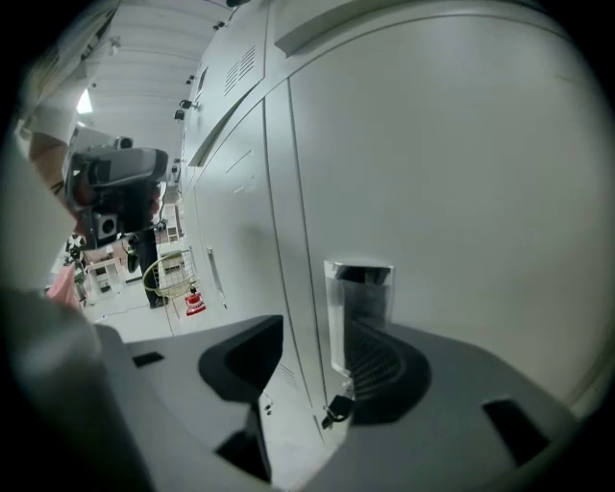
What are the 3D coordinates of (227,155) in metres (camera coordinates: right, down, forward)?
(-0.102, -0.109, 0.146)

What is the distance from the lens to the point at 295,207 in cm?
9.9

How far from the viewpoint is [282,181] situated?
102 mm

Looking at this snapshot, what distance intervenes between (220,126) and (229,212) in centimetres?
12.8

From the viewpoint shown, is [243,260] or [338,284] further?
[243,260]

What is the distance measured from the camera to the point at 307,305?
0.111 m

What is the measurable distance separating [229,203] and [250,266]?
0.082m

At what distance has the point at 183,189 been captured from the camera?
387mm

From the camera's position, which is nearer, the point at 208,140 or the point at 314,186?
the point at 314,186

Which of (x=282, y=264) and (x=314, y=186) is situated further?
(x=282, y=264)

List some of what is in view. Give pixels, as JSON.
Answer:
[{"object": "small key", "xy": [336, 412]}]

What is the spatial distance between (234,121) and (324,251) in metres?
0.179

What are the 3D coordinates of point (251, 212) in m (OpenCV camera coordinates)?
(-0.058, -0.031, 0.133)

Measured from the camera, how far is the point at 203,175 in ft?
0.704

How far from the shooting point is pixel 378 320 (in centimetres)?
8.7

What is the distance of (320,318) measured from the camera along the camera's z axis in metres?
0.106

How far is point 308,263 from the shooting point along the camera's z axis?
102 mm

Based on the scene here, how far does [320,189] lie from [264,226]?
0.064m
